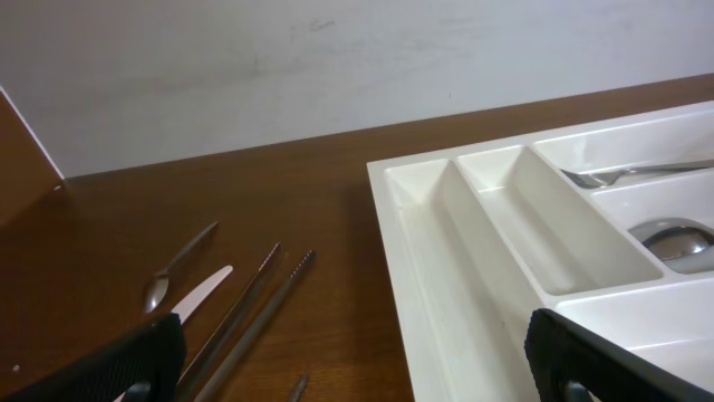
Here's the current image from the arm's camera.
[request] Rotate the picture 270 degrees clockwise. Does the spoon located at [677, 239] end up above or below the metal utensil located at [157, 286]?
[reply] Above
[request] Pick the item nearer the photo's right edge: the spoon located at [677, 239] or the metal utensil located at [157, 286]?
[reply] The spoon
